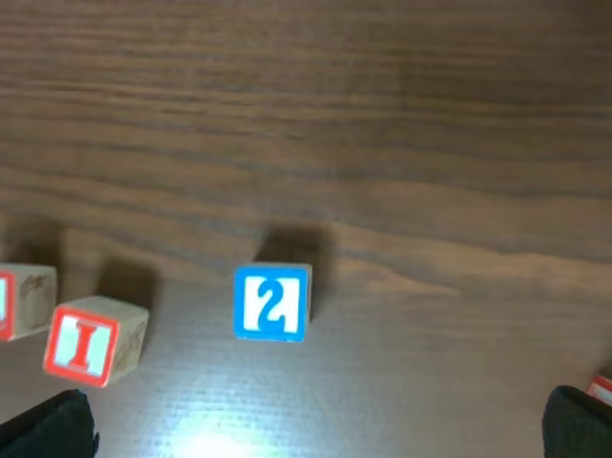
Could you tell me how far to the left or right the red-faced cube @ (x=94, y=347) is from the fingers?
left 0.093 meters

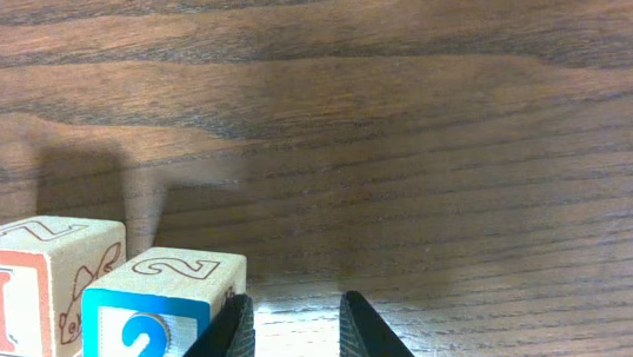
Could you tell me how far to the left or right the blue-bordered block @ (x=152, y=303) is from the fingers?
left 0.029 meters

